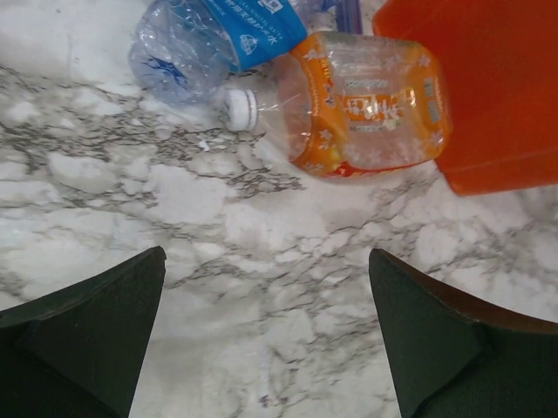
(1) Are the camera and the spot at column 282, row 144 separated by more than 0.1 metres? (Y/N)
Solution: Y.
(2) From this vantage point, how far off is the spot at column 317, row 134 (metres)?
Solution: About 0.257 metres.
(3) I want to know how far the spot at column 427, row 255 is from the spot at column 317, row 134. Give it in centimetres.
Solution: About 19.2 centimetres.
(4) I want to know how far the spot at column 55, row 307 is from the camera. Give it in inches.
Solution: About 3.3 inches.
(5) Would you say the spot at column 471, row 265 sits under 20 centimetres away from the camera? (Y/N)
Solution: N.
